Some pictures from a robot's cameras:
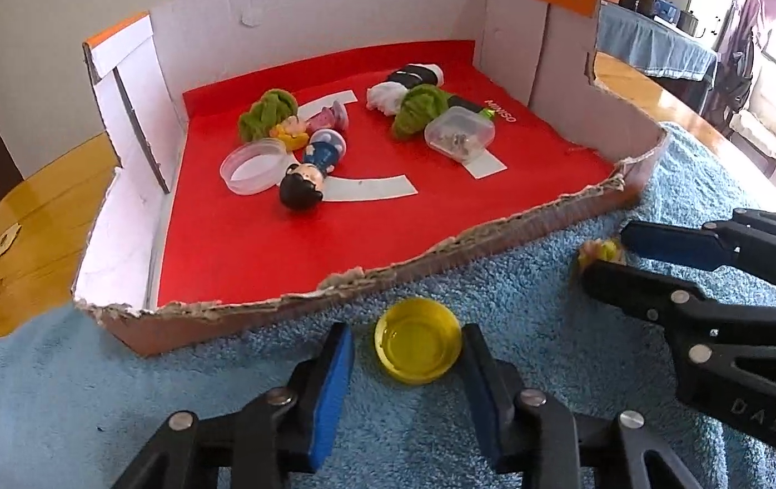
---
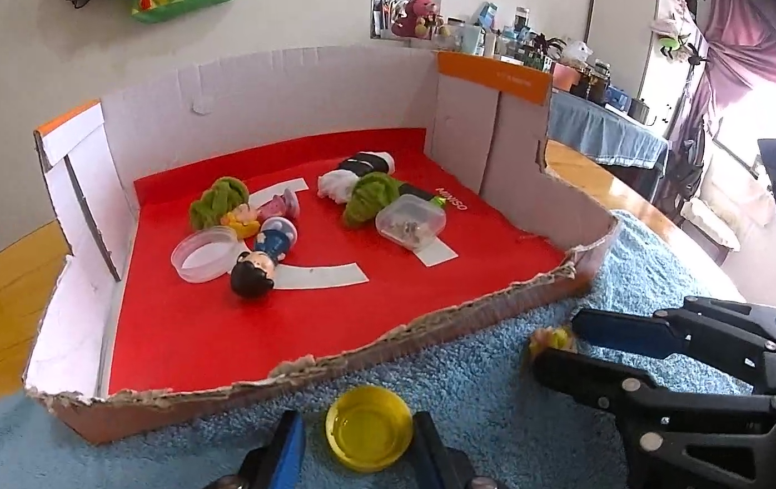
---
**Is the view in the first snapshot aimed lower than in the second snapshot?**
yes

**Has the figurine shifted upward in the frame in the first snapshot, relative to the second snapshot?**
yes

